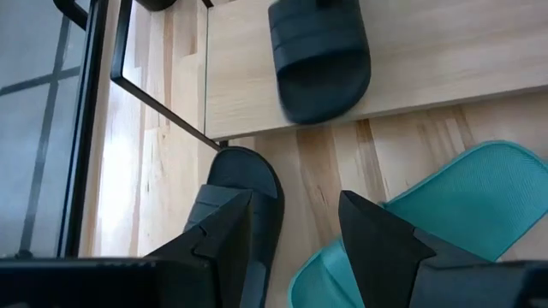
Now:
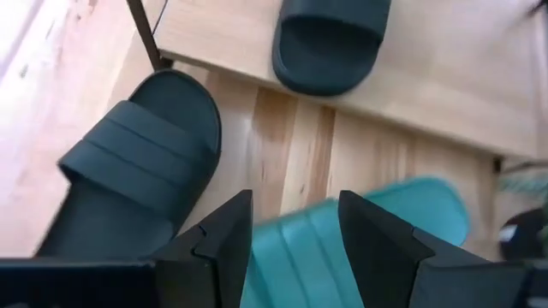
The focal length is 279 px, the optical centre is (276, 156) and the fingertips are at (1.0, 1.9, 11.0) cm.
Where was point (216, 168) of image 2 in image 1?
[284, 210]
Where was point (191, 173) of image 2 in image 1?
[262, 222]
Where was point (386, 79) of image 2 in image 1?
[399, 73]
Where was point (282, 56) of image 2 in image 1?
[285, 103]
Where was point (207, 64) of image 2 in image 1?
[245, 134]
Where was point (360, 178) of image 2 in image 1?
[415, 167]
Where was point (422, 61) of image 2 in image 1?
[432, 36]
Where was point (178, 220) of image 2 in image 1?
[265, 259]
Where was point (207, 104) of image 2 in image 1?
[259, 162]
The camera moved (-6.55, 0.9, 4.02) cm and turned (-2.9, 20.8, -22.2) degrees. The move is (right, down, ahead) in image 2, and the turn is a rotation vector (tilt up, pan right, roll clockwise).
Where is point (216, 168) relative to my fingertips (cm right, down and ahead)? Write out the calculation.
Match in image 1: (284, 210)
Lens distortion: small
With the camera's turn undone = (284, 210) rotated by (2.9, -20.8, 22.2) degrees = (162, 178)
Shift in x = 162 - 216 = -54 px
Pixels from centre = 162 - 276 = -114 px
Depth = (focal length * move right - pixels from centre * move ahead) / shift = (279 * (-6.55) - (-114) * 4.02) / (-54) = (-1827.45 - (-458.28)) / (-54) = -1369.17 / (-54) = 25.4 cm
Right of the camera = (x - centre x) * depth / focal length = (216 - 276) * 25.4 / 279 = -5.5 cm
Down from the camera = (y - centre y) * depth / focal length = (168 - 156) * 25.4 / 279 = 1.1 cm
From the fingertips = (right, down, depth) - fingertips = (-5.5, 1.1, 25.4) - (1.0, 1.9, 11.0) = (-6.5, -0.8, 14.4) cm
Is that point where the fingertips would close? no
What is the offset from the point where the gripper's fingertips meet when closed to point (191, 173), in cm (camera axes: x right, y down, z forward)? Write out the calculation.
Match in image 1: (262, 222)
Lens distortion: small
With the camera's turn undone = (262, 222) rotated by (2.9, -20.8, 22.2) degrees = (132, 182)
Shift in x = 132 - 191 = -59 px
Pixels from centre = 132 - 276 = -144 px
Depth = (focal length * move right - pixels from centre * move ahead) / shift = (279 * (-6.55) - (-144) * 4.02) / (-59) = (-1827.45 - (-578.88)) / (-59) = -1248.57 / (-59) = 21.2 cm
Right of the camera = (x - centre x) * depth / focal length = (191 - 276) * 21.2 / 279 = -6.5 cm
Down from the camera = (y - centre y) * depth / focal length = (173 - 156) * 21.2 / 279 = 1.3 cm
From the fingertips = (right, down, depth) - fingertips = (-6.5, 1.3, 21.2) - (1.0, 1.9, 11.0) = (-7.5, -0.6, 10.2) cm
Is that point where the fingertips would close? no
